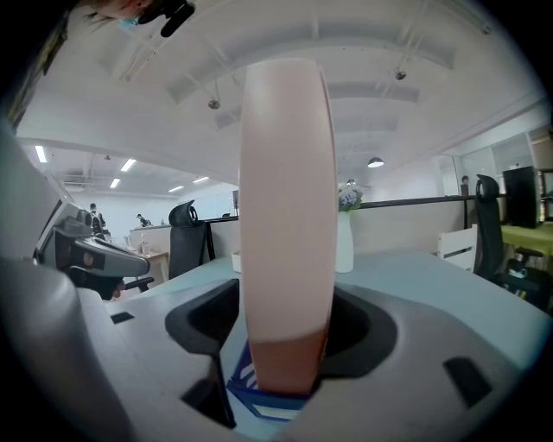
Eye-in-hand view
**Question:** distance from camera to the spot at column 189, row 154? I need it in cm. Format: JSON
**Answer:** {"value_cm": 247.4}

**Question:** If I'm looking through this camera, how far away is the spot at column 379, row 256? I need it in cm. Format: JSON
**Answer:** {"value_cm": 50.9}

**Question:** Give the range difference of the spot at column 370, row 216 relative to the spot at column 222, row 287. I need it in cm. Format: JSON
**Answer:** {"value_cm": 50.2}

